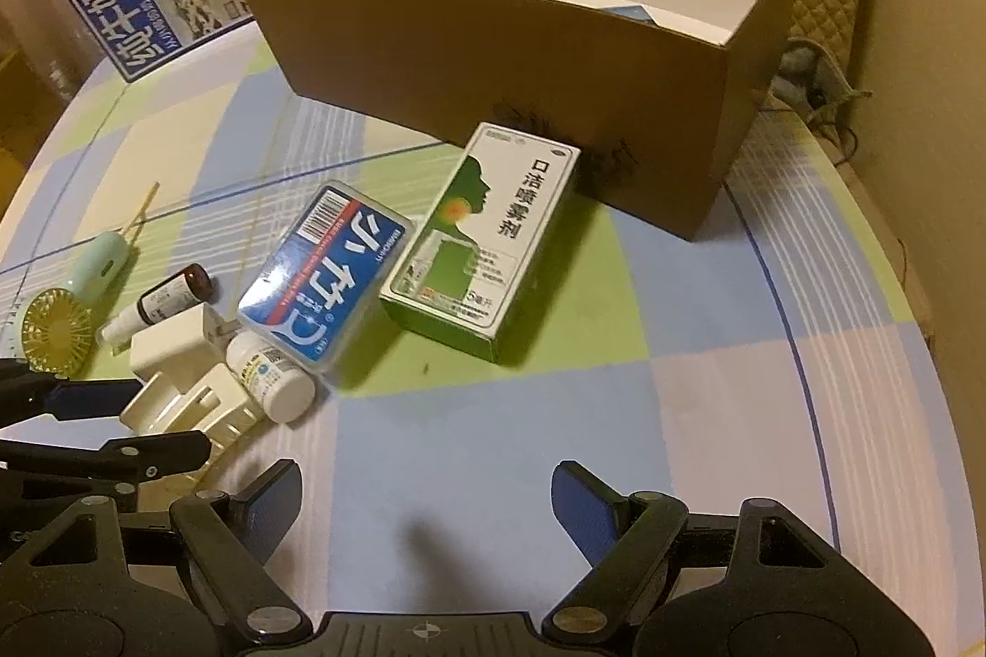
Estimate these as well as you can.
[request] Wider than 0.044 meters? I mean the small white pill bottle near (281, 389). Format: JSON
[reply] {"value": false}
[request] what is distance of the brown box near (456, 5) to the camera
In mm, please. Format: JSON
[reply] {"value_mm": 212}
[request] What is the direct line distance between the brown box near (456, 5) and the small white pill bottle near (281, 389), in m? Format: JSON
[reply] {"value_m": 0.201}
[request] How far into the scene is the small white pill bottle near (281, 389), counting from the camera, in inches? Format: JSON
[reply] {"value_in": 9.1}
